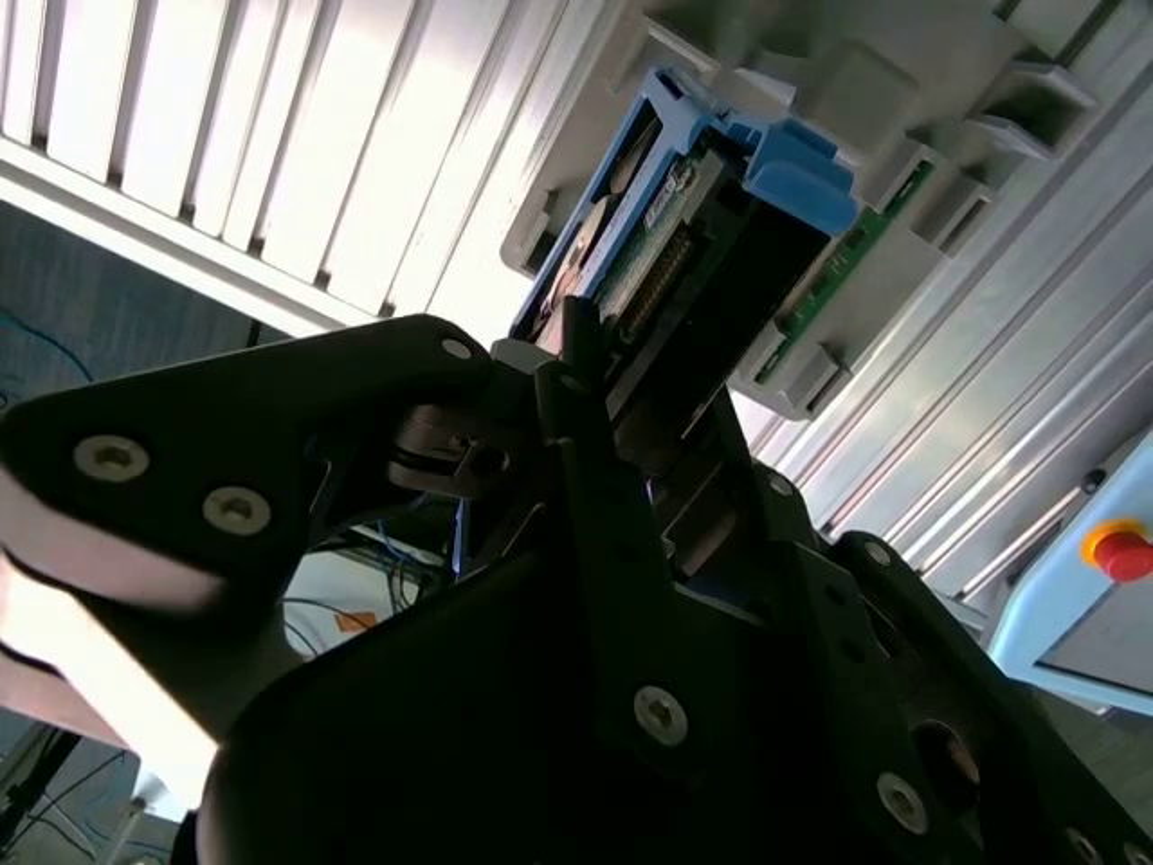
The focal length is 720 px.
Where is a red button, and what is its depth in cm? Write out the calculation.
Location: (1123, 554)
Edges: (1123, 532), (1123, 581)
Apparent span = 581 - 532 = 49 px
True span ≈ 2.9 cm
Distance = focal length · true span / apparent span = 720 · 2.9 / 49 = 42.6 cm
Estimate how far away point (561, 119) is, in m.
0.36
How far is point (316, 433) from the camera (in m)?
0.09
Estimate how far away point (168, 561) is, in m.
0.06
